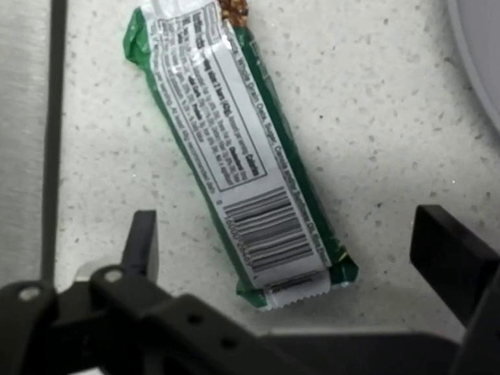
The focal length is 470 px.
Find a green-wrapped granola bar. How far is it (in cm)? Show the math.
Location: (190, 43)
Edge pixels: (188, 163), (286, 122)
Span in pixels = sqrt((286 - 188)^2 + (163 - 122)^2) = 106 px
Real span: about 3.9 cm
Depth = focal length * real span / span in pixels = 470 * 3.9 / 106 = 17.3 cm
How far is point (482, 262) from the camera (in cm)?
12.1
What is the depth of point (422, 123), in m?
0.185
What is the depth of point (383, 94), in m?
0.183
